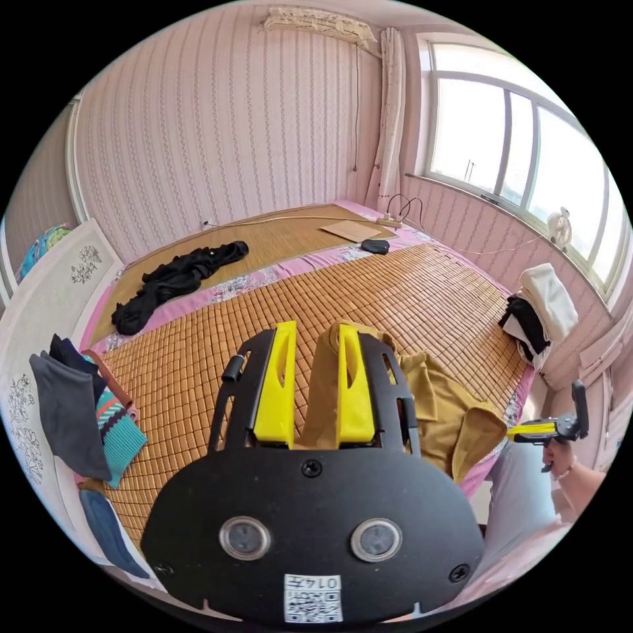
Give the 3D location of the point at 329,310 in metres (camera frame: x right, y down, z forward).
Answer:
(0.036, -0.042, 0.635)

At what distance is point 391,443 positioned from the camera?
0.056 meters

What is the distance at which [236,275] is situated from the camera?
793 mm

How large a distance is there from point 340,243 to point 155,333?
100.2 cm

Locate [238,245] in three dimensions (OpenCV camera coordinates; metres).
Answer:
(-0.445, -0.427, 0.916)

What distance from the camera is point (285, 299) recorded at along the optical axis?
2.216 feet

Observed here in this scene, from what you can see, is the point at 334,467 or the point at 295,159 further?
the point at 295,159

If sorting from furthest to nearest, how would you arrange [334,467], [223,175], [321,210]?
[321,210] > [223,175] > [334,467]

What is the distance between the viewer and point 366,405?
7.1 cm

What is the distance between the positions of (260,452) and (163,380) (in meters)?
0.620

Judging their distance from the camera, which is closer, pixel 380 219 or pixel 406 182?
pixel 380 219

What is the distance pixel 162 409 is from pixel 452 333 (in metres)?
0.963

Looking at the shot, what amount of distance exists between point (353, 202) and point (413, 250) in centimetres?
121.8

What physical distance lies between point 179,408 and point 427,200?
226.1 cm

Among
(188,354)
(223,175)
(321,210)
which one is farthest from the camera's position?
(321,210)

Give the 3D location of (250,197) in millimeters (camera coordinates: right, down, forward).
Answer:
(-574, -1057, 1292)

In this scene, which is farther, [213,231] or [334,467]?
[213,231]

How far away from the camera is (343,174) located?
1.496 meters

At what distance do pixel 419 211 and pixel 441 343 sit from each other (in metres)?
1.664

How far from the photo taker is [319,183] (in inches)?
57.93

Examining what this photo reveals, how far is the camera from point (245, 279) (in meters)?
0.770

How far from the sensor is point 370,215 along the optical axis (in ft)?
4.449

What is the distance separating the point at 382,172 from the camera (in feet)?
4.702
